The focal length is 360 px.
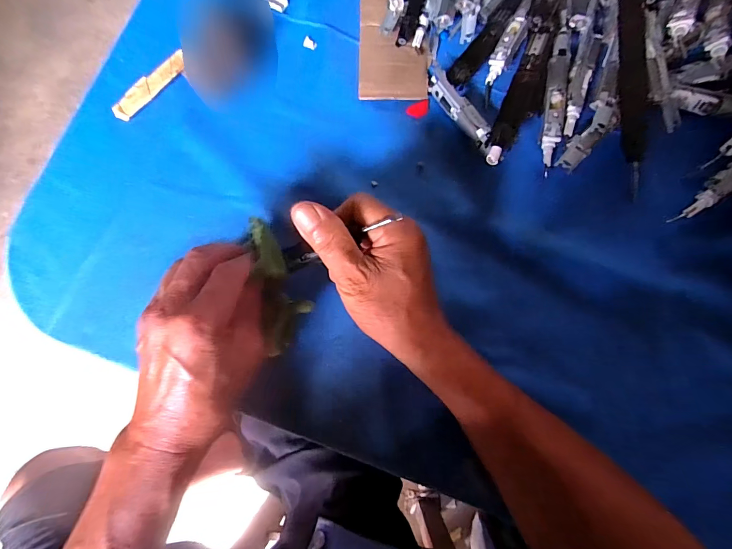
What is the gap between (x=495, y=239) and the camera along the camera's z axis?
1.029 feet

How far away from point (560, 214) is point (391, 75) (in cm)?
20.6

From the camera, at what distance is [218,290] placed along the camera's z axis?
23.8 centimetres

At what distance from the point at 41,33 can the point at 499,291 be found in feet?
5.02

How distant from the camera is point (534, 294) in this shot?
0.30 m

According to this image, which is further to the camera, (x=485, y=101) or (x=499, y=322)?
(x=485, y=101)

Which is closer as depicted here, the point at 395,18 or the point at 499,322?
the point at 499,322

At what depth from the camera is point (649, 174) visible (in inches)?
12.55

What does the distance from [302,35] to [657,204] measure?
1.218 feet

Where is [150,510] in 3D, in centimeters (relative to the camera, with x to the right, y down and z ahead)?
(-12.8, 14.0, 21.5)

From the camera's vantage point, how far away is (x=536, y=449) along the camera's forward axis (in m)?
0.23

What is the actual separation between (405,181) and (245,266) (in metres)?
0.17

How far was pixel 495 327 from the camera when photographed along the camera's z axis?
0.30 m

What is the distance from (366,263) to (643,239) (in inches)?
9.81

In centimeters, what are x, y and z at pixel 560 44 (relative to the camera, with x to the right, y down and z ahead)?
(18.0, -21.3, 33.4)

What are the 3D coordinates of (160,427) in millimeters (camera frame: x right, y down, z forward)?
(-128, 95, 225)

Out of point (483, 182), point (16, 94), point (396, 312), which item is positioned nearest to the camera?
point (396, 312)

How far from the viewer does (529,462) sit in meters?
0.23

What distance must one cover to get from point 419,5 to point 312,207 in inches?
10.26

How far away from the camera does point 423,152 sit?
0.34 meters

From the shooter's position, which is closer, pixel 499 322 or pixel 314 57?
pixel 499 322

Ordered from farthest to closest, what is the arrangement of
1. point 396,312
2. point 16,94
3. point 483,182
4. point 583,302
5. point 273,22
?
point 16,94 → point 273,22 → point 483,182 → point 583,302 → point 396,312

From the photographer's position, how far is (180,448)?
227mm
